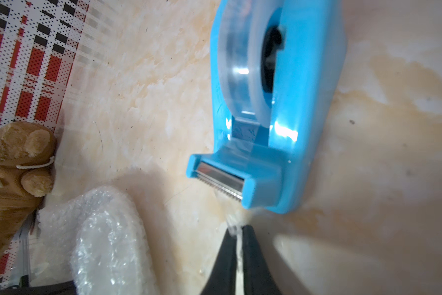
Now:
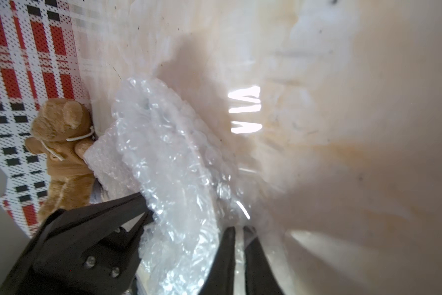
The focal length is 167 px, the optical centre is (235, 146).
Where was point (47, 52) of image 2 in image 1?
[36, 75]
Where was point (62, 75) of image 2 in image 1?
[42, 97]
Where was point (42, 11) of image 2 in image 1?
[48, 43]
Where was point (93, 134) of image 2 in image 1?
[51, 164]
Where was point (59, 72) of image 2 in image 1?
[40, 94]
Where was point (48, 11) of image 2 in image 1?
[55, 44]
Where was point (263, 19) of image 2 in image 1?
[208, 203]
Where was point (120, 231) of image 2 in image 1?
out of view
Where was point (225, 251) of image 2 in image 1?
on the gripper
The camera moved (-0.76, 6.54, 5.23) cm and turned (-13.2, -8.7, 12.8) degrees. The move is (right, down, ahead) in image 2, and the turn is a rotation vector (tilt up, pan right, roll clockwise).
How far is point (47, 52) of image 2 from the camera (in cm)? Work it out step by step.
In image 1: (36, 75)
Lens distortion: small, but non-square pixels can throw off triangulation
Depth by eye ≈ 47.0 cm
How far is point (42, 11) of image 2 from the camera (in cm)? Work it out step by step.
In image 1: (48, 43)
Lens distortion: small, but non-square pixels can throw off triangulation
Depth by eye ≈ 44.8 cm
